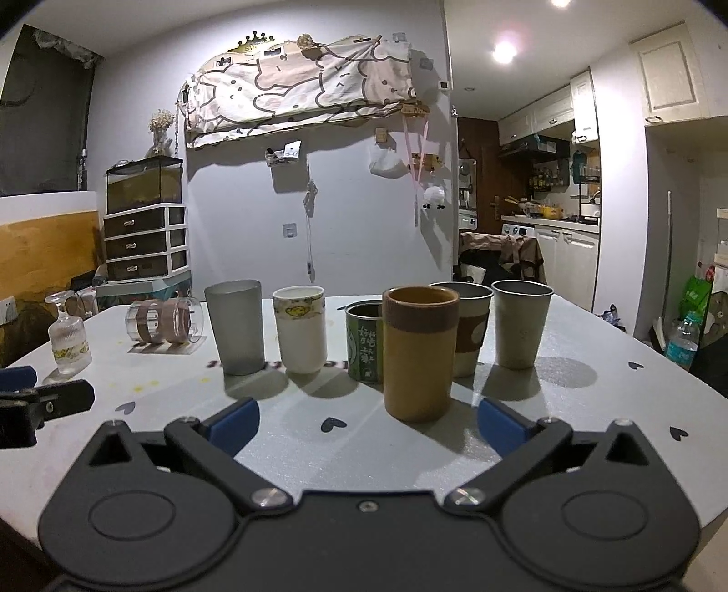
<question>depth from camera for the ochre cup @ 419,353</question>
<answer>29.0 centimeters</answer>
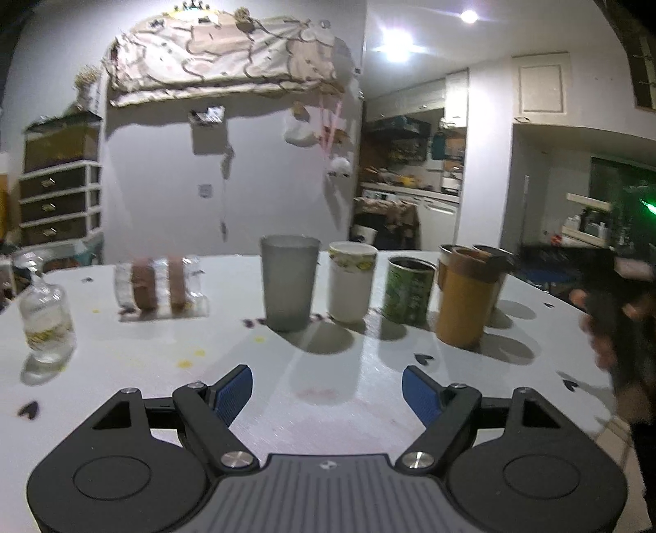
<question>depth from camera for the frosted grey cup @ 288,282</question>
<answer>36.1 centimeters</answer>
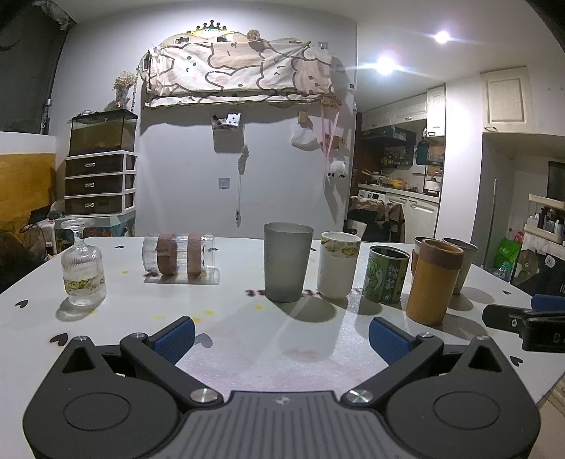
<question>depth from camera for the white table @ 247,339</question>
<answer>30.4 centimeters</answer>
